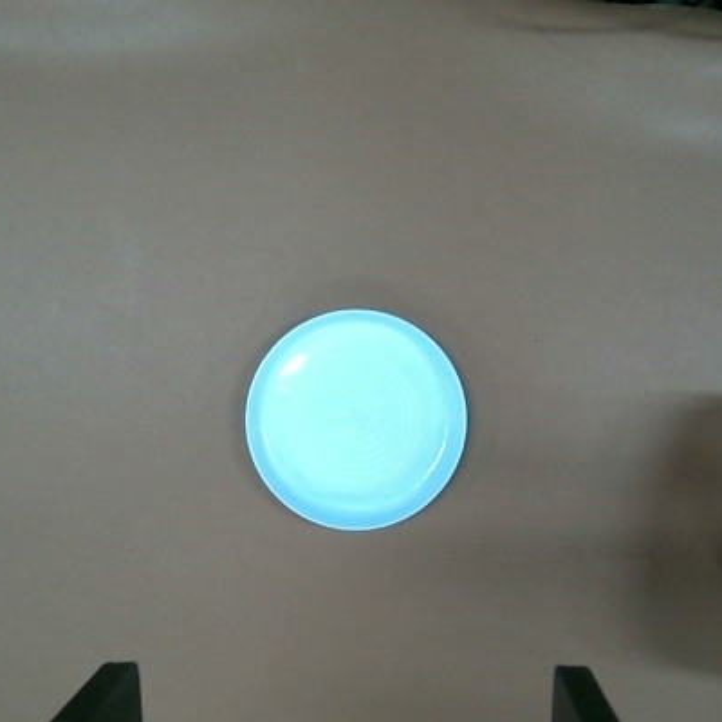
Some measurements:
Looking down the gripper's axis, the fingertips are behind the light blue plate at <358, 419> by 444 millimeters.
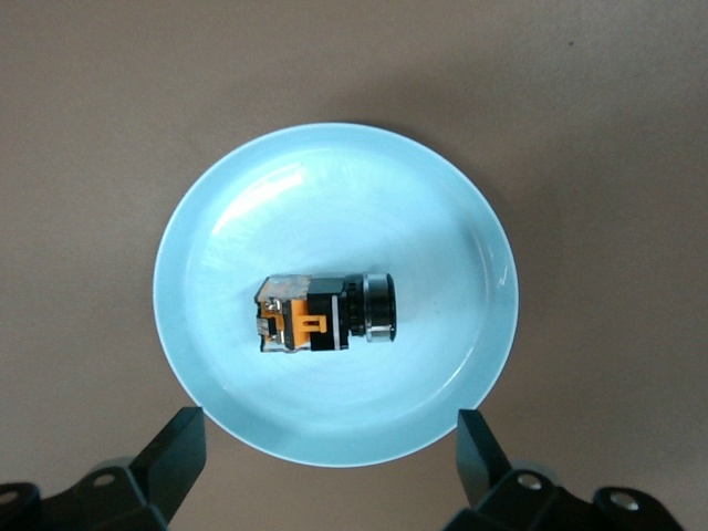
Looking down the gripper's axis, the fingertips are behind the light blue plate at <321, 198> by 61 millimeters.
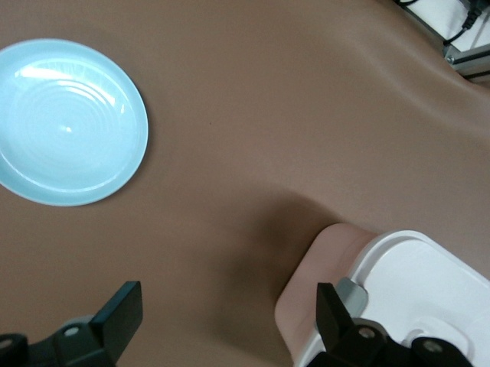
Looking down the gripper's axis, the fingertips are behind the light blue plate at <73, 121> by 197 millimeters.
